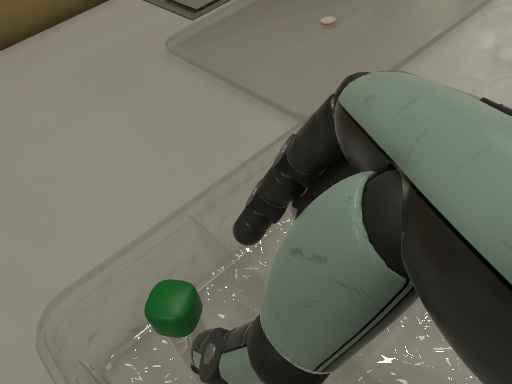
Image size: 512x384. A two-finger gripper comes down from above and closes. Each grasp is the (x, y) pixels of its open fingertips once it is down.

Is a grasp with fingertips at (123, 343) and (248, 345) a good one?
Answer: Yes

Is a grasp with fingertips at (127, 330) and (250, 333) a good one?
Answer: Yes

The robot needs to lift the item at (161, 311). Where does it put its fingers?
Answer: [[144, 358], [229, 305]]

